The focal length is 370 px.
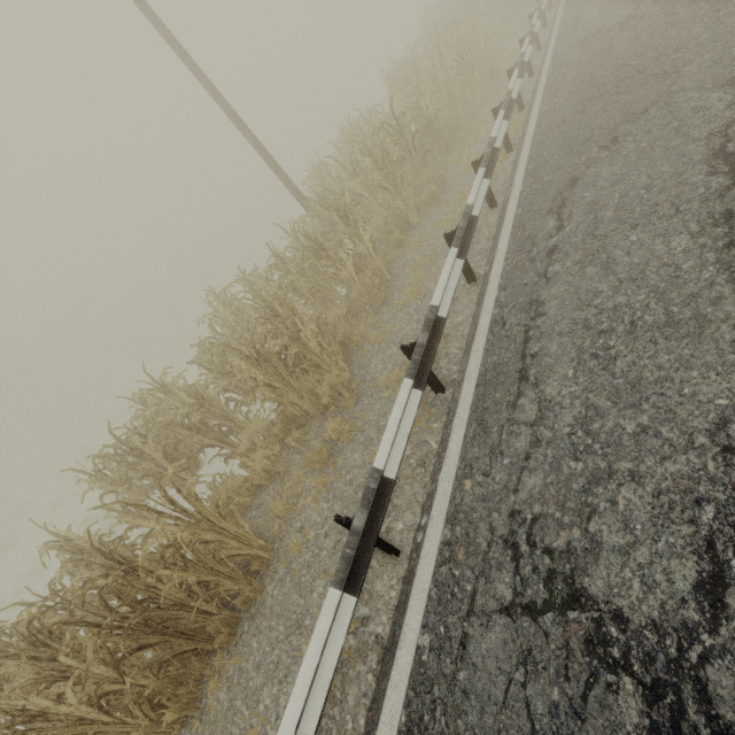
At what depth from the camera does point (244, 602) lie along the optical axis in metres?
4.21

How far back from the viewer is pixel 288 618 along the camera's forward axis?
12.6ft

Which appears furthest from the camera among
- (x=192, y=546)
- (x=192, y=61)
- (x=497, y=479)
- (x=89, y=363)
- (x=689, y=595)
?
(x=89, y=363)

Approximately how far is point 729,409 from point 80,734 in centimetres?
605

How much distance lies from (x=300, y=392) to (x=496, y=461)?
3.13m

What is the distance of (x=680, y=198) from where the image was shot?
13.3ft

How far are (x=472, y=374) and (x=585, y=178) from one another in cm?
357

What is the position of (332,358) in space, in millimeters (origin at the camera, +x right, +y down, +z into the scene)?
(-513, -126, 5379)

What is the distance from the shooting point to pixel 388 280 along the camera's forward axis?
7246 mm

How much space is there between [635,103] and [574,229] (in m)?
2.93

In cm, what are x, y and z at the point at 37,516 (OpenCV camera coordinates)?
(-1088, 490, 1211)

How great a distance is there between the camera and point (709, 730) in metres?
1.84

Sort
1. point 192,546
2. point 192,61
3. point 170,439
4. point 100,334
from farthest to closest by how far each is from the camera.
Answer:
point 100,334 > point 192,61 > point 170,439 > point 192,546

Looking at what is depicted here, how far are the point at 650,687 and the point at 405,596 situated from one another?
1710mm

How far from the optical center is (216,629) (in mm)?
4070

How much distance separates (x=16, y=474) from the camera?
17766 millimetres

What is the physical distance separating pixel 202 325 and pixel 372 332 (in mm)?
11082

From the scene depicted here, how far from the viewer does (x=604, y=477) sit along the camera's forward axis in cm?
281

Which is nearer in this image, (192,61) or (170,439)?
(170,439)

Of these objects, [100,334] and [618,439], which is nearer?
[618,439]

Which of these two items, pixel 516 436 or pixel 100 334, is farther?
pixel 100 334

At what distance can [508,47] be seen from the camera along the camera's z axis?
12945 mm
